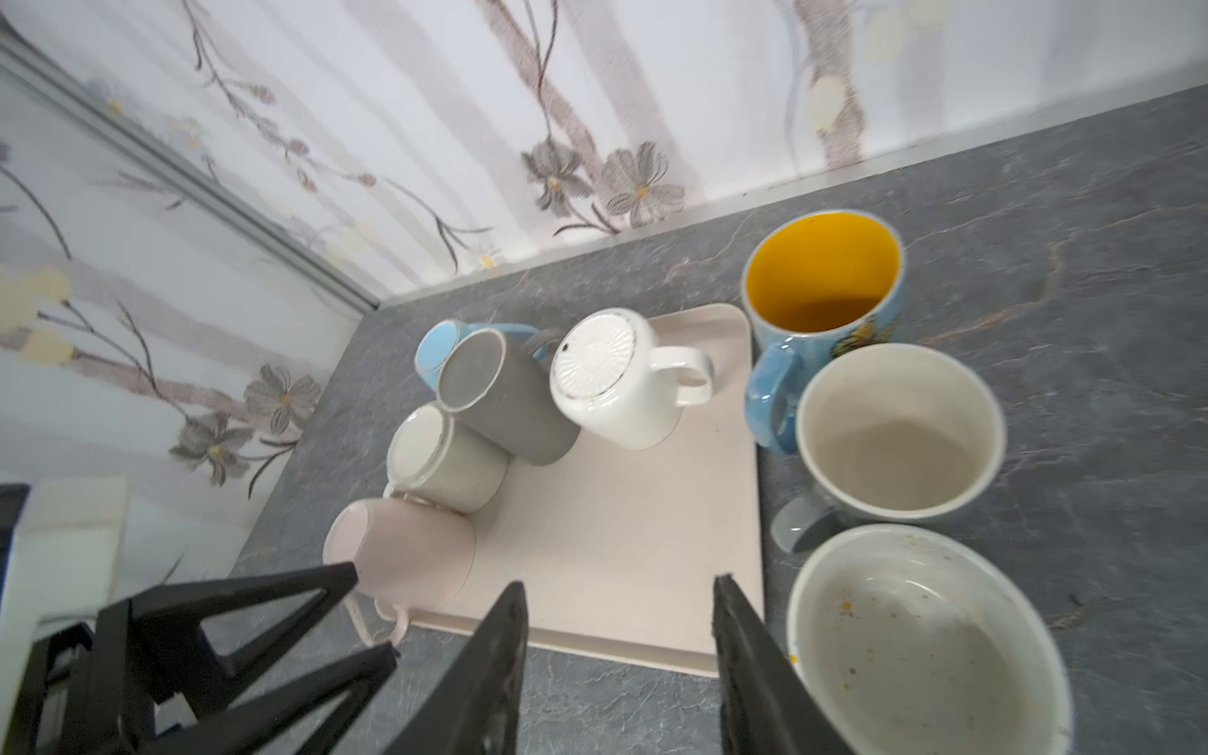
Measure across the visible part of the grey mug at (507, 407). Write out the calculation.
Real span ≈ 8.9 cm
Edges: (506, 449), (510, 340)
Span in the image = √((510 - 506)² + (449 - 340)²) = 109 px
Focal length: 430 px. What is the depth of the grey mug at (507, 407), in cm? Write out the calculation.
Distance from the camera = focal length × real span / span in the image = 430 × 8.9 / 109 = 35.1 cm
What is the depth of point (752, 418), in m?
0.247
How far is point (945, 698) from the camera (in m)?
0.221
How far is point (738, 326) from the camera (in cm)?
37.8
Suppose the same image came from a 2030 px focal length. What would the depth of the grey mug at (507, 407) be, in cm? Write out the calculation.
Distance from the camera = focal length × real span / span in the image = 2030 × 8.9 / 109 = 165.8 cm
